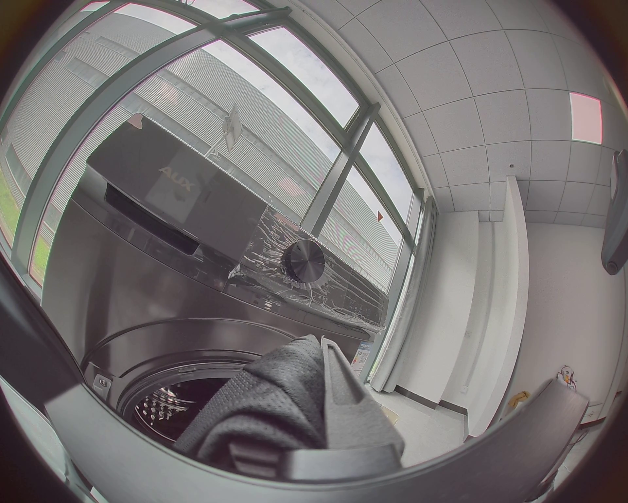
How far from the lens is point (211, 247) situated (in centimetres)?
15.9

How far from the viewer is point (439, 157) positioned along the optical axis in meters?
1.732

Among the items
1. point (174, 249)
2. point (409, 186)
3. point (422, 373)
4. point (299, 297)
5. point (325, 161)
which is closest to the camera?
point (174, 249)

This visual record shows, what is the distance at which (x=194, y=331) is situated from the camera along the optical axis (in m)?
0.162

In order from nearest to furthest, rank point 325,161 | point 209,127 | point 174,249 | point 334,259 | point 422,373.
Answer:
point 174,249
point 334,259
point 209,127
point 325,161
point 422,373

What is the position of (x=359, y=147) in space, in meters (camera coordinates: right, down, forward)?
(0.394, -0.899, 1.309)

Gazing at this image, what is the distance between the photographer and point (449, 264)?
6.763ft

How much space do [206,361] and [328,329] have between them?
0.629 feet

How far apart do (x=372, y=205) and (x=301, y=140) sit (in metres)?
0.937

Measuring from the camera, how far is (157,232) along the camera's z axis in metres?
0.132

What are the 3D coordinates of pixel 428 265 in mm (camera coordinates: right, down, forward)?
(1651, 217, 2154)

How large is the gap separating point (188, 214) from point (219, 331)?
0.139 metres

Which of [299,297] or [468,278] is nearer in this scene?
[299,297]

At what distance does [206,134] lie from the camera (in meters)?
0.761

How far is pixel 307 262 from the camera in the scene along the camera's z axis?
226 mm

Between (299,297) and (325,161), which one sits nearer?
(299,297)

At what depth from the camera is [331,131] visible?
1229 mm

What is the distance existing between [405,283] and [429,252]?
25.03 inches

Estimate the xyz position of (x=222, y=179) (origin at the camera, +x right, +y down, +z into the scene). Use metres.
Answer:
(-0.104, -0.081, 0.172)

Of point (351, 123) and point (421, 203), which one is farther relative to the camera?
point (421, 203)

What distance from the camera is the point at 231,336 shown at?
7.44 inches

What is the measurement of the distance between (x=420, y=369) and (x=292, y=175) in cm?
261.0

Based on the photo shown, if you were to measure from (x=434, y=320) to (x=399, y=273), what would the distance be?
829 mm
